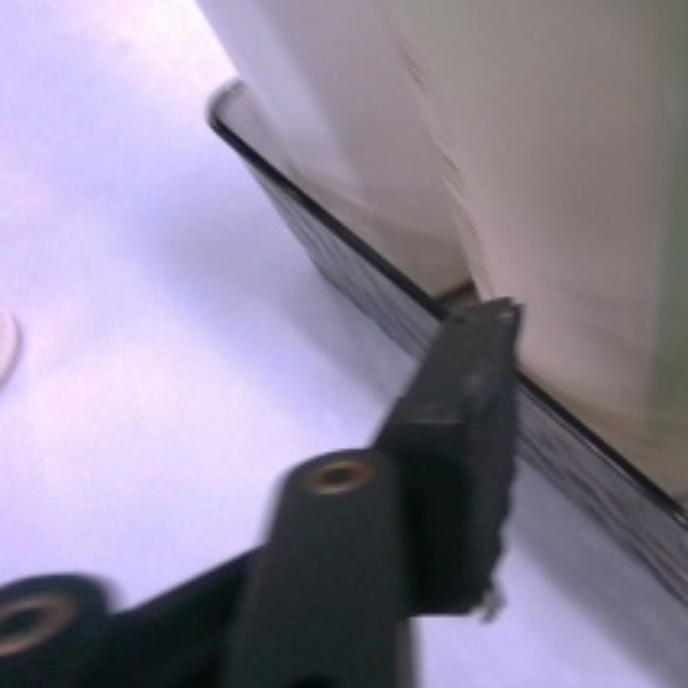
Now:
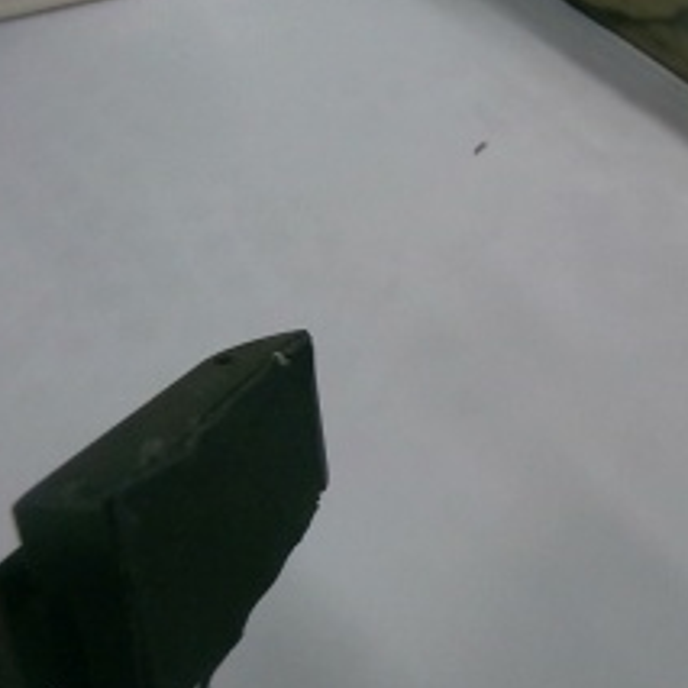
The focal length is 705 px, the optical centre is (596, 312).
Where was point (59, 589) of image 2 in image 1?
on the gripper
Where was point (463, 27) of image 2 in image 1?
hidden
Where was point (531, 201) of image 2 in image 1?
out of view
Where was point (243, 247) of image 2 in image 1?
out of view
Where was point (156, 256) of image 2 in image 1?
out of view
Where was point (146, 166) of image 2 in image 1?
out of view
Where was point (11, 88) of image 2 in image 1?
out of view
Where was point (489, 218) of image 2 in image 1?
out of view
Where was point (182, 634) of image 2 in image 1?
on the gripper
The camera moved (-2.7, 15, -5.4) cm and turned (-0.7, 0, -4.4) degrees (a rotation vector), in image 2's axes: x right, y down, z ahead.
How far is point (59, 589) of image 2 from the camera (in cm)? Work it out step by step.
Match in image 1: it moves with the camera, so can't triangulate
Depth ≈ 5.6 cm
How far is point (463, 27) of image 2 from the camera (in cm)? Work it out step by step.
Match in image 1: hidden, so can't triangulate
Depth ≈ 27.3 cm
